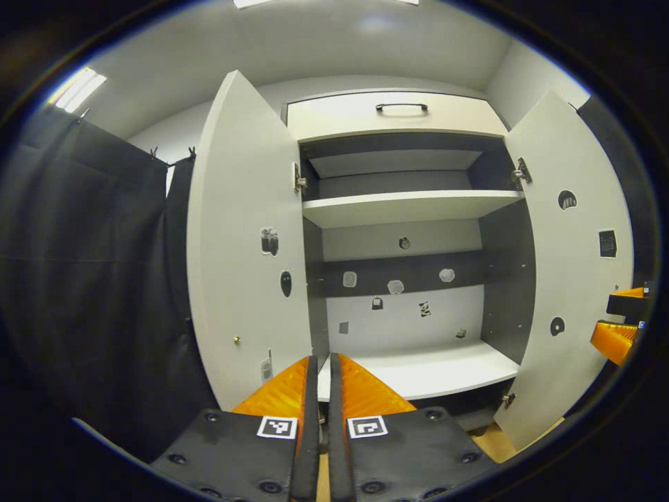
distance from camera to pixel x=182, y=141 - 91cm.
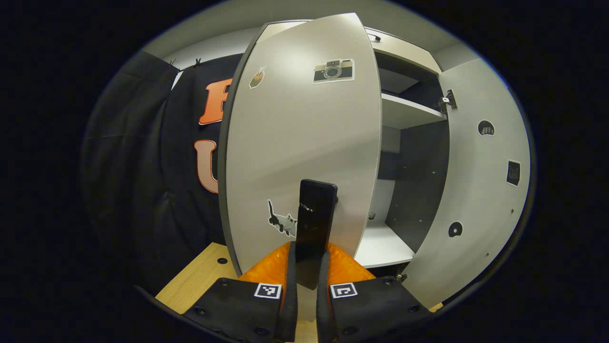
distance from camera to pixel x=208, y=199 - 44cm.
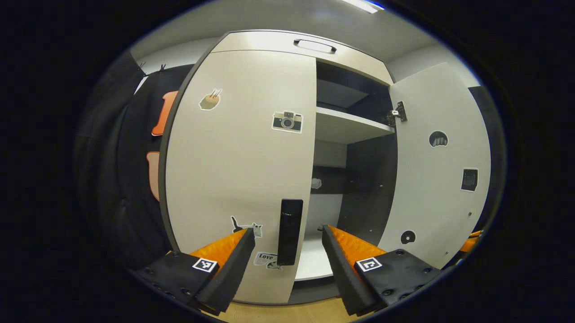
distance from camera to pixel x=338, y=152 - 55cm.
